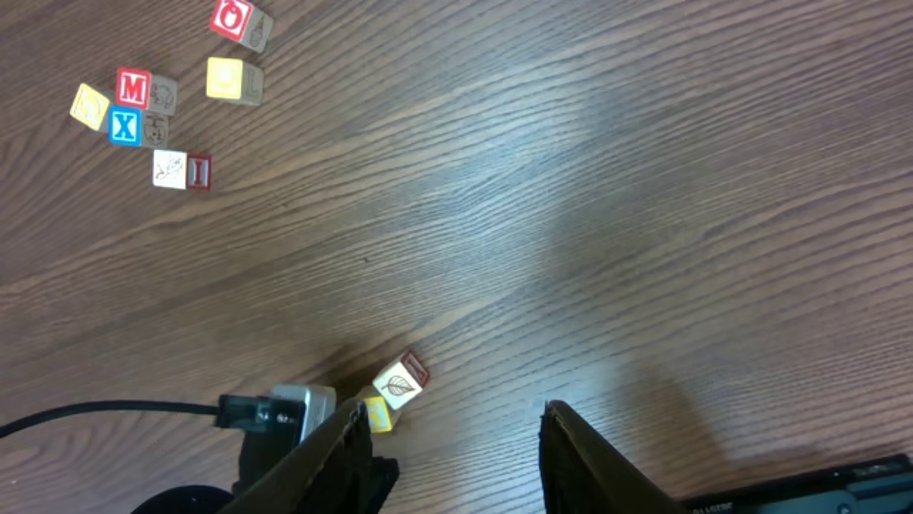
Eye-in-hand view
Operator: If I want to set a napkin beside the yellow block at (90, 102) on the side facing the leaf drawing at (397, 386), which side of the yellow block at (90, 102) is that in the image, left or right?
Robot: Right
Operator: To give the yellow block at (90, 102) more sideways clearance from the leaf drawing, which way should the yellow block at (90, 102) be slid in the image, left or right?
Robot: Left
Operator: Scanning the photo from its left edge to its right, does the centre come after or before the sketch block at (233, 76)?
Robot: After
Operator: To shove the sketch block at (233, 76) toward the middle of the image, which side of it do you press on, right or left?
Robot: Left
